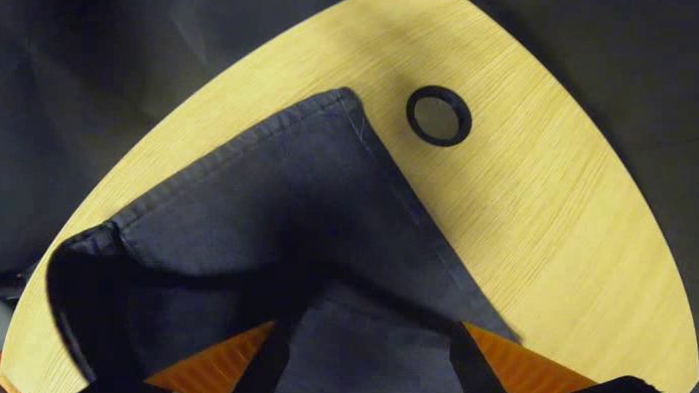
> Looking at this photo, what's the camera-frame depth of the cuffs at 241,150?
about 23.4 cm
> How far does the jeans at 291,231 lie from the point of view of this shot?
about 23.1 cm
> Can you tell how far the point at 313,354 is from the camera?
about 21.9 cm
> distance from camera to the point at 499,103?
about 28.7 cm
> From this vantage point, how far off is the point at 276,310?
about 21.8 cm
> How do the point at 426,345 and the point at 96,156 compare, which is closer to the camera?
the point at 426,345
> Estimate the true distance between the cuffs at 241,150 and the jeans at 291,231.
about 7.9 cm
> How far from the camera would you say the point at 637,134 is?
about 26.1 cm
